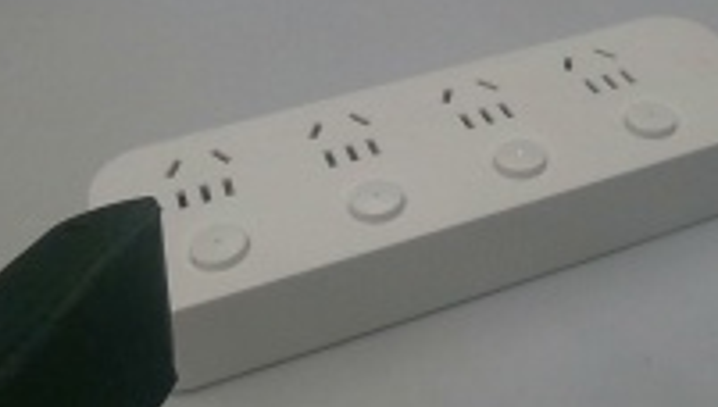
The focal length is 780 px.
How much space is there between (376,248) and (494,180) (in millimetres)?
39

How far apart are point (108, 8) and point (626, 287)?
0.859 feet

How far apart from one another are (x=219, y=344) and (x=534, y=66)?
0.127 metres

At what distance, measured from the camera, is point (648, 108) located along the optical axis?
21.8 centimetres

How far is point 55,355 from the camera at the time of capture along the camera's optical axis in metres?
0.070

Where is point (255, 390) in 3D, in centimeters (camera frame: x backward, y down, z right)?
(-20.3, 4.8, -2.6)

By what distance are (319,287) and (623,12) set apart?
0.200 metres

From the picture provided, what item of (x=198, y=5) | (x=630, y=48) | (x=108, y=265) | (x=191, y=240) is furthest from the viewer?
(x=198, y=5)

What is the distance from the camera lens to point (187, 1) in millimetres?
357

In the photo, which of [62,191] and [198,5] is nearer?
[62,191]

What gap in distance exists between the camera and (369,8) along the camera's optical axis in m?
0.337

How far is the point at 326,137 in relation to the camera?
224 millimetres

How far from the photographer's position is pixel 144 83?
311 mm

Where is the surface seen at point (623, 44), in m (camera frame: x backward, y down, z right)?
(-0.245, -0.051, 0.085)

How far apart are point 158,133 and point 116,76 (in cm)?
4.7

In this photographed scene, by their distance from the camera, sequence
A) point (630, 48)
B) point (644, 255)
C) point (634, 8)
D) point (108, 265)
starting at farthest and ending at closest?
1. point (634, 8)
2. point (630, 48)
3. point (644, 255)
4. point (108, 265)

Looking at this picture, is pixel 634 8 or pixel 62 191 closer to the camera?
pixel 62 191

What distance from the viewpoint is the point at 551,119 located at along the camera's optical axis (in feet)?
0.726

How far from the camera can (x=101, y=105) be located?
30.3 centimetres

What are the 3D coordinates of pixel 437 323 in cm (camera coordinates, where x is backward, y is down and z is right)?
(-21.3, 3.3, 2.2)

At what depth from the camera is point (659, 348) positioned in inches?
7.90

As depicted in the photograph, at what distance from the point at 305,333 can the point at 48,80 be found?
0.595ft

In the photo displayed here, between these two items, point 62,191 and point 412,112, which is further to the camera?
point 62,191
